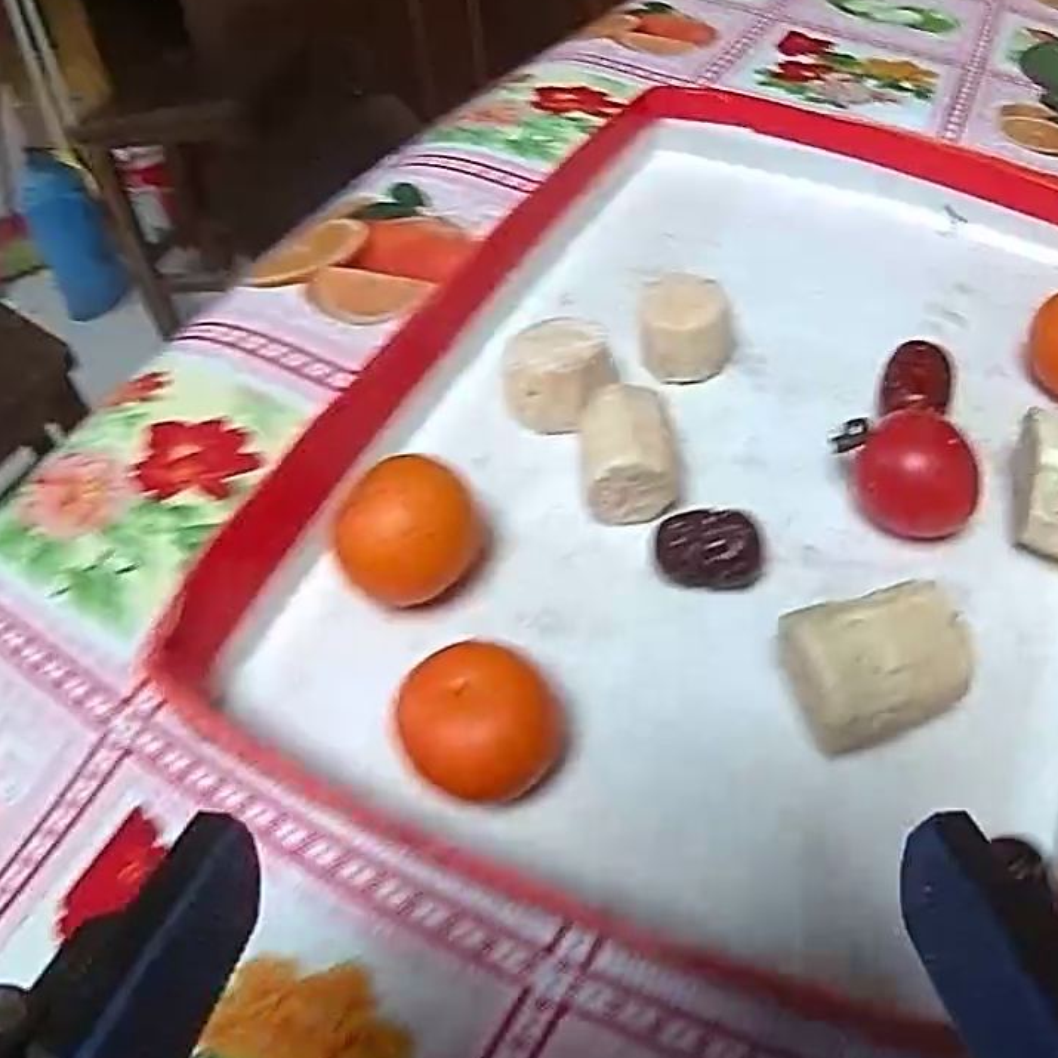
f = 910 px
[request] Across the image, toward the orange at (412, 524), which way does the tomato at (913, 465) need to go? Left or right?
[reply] Left
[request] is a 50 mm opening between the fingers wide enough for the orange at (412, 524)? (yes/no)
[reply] Yes
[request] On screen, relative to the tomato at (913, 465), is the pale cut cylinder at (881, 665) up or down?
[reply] Down
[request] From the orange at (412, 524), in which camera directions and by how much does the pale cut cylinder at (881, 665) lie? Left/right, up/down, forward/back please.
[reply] Right by 96 mm, then down by 29 mm, then back by 27 mm
